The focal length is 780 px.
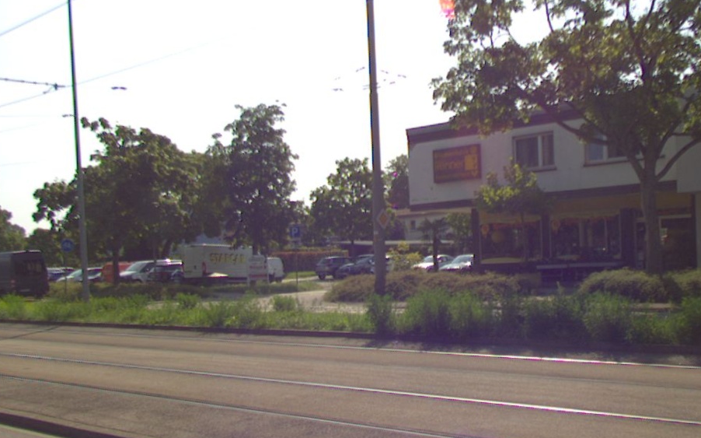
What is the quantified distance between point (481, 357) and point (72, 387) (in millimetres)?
5633

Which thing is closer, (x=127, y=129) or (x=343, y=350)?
(x=343, y=350)

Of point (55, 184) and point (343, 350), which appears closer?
point (343, 350)

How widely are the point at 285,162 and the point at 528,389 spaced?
33.8 metres

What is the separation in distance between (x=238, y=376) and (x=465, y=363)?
10.1 feet

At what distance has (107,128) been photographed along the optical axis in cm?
4219

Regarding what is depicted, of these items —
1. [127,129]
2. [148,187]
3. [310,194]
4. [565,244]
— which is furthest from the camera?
[310,194]

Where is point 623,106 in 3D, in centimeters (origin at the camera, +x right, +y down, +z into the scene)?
(727, -288, 2046)

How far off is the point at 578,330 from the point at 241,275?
36.2m

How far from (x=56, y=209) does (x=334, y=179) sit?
23940 mm

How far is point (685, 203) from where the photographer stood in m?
28.9

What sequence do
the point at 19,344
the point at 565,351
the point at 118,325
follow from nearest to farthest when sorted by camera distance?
the point at 565,351, the point at 19,344, the point at 118,325

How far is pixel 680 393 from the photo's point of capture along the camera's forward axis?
24.8ft

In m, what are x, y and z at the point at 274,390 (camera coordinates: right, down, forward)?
(-0.88, 1.97, 9.05)

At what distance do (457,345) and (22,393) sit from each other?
6.39 meters

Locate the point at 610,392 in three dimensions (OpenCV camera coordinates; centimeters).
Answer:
(266, 172, 772)

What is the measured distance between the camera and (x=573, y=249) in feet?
107

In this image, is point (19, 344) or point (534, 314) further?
point (19, 344)

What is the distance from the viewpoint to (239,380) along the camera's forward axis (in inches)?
391

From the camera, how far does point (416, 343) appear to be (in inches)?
506

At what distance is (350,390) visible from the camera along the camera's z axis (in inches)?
349

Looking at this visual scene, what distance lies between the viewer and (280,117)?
4222 cm

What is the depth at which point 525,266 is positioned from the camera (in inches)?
1135
